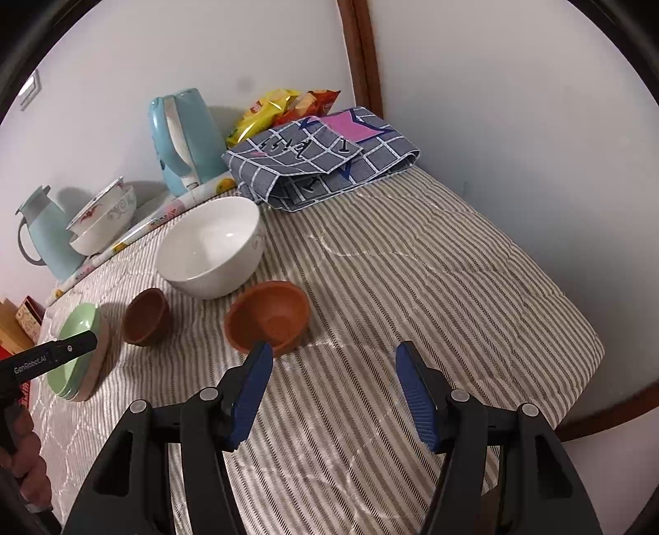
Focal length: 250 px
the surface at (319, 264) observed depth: 25.8 cm
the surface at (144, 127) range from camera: 37.2 cm
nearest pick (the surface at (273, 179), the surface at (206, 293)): the surface at (206, 293)
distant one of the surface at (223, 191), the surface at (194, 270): the surface at (223, 191)
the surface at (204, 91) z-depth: 38.9 cm
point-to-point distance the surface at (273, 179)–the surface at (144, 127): 43.6 cm
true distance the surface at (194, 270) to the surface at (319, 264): 14.1 cm
